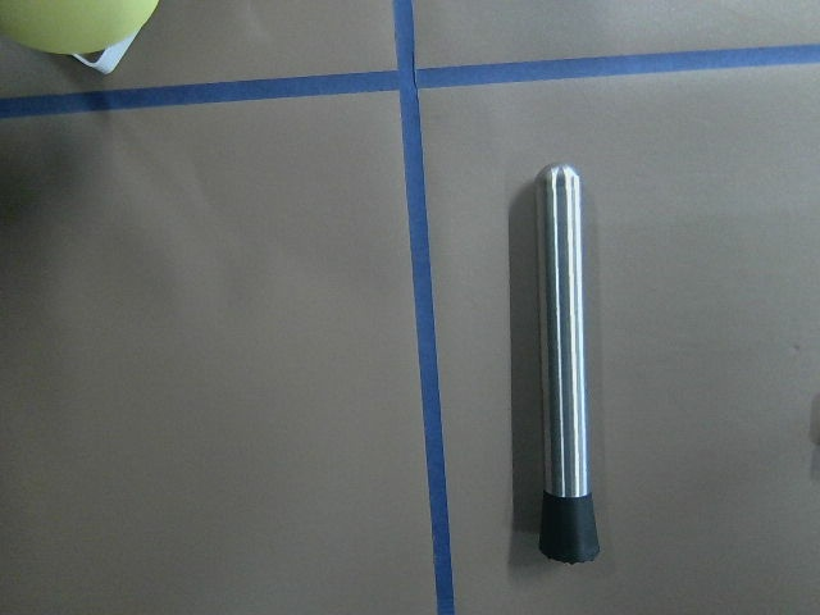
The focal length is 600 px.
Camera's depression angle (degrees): 84 deg
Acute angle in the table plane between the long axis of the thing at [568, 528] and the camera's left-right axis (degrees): 89 deg
